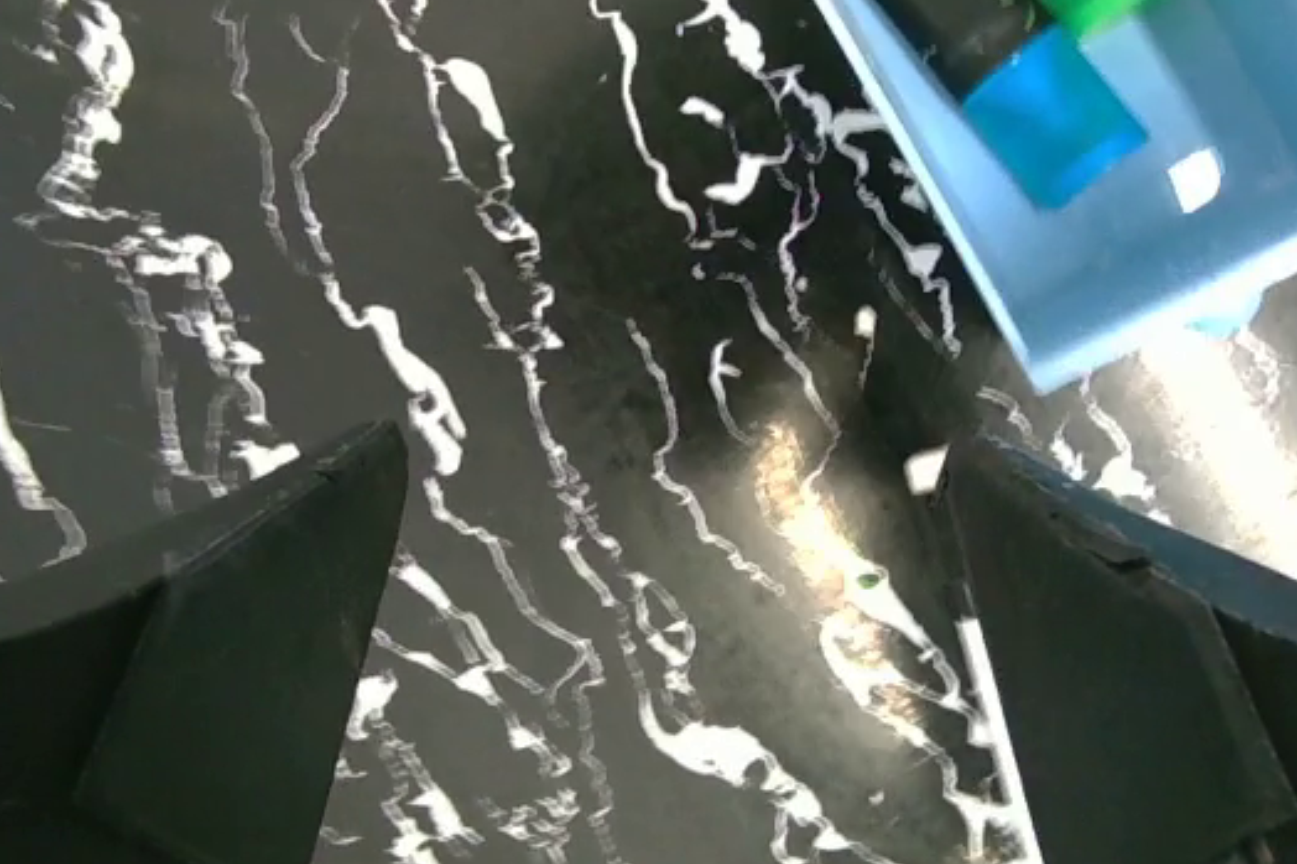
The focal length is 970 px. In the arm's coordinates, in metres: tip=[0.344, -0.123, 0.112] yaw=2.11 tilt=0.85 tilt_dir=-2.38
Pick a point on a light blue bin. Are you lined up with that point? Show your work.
Light blue bin: at (1288, 87)
Spot straight below the gripper: (775, 382)
Gap right in the picture ≈ 0.106 m
Gap up in the picture ≈ 0.067 m
Picture right, in the arm's axes = (cos(yaw), sin(yaw)) = (cos(2.11), sin(2.11)) = (-0.513, 0.858)
Picture up, in the arm's axes = (-sin(yaw), cos(yaw)) = (-0.858, -0.513)
Move = gap right × picture right + gap up × picture up = 0.106 × (-0.513, 0.858) + 0.067 × (-0.858, -0.513) = (-0.112, 0.057) m
New position = tip + move = (0.344, -0.123) + (-0.112, 0.057) = (0.232, -0.066) m
Distance to move = √((-0.112)² + 0.057²) = 0.126 m
Lined up (within 0.02 m)? 0.126 ≥ 0.02, so no
